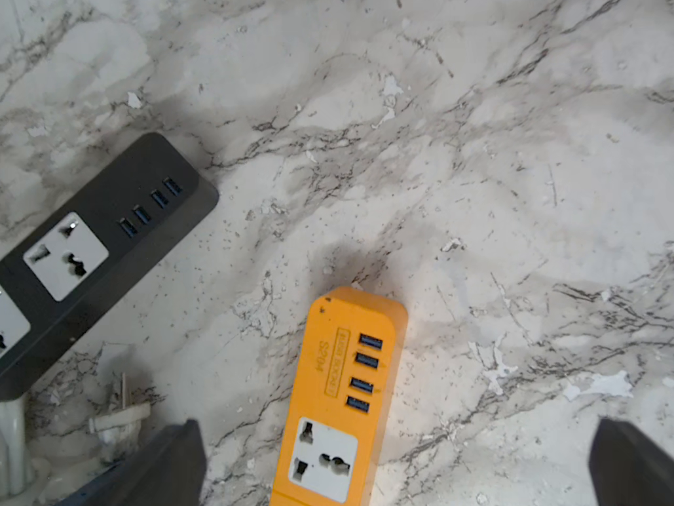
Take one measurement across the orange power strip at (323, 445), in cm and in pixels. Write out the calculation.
Actual span ~ 5.2 cm
Edges: (283, 437), (378, 457)
Span in the image = sqrt((378 - 283)**2 + (457 - 437)**2) = 97 px
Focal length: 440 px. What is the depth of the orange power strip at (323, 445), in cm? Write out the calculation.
Depth = focal length * actual span / span in the image = 440 * 5.2 / 97 = 23.6 cm
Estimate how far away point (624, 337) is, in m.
0.227
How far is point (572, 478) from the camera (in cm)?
23.1
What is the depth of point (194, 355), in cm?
28.7
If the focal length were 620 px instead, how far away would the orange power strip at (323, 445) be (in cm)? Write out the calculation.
Depth = focal length * actual span / span in the image = 620 * 5.2 / 97 = 33.2 cm
